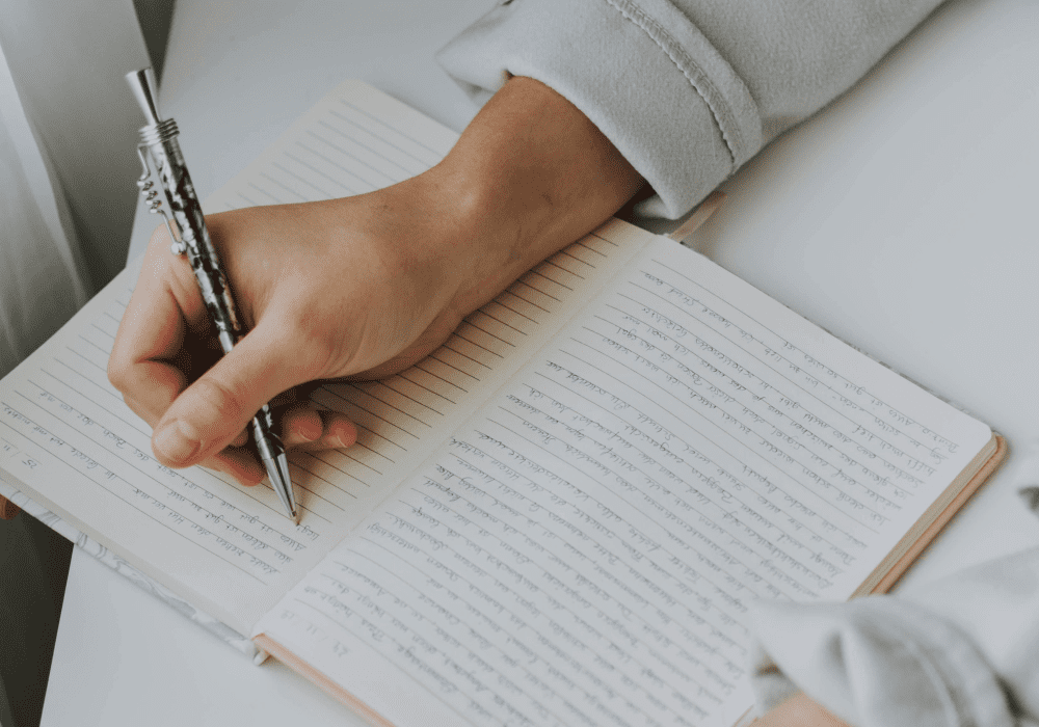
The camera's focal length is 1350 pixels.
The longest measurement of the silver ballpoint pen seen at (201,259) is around 13.6cm.
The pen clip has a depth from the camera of 37.8cm.
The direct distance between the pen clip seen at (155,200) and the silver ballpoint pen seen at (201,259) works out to 2.0cm.
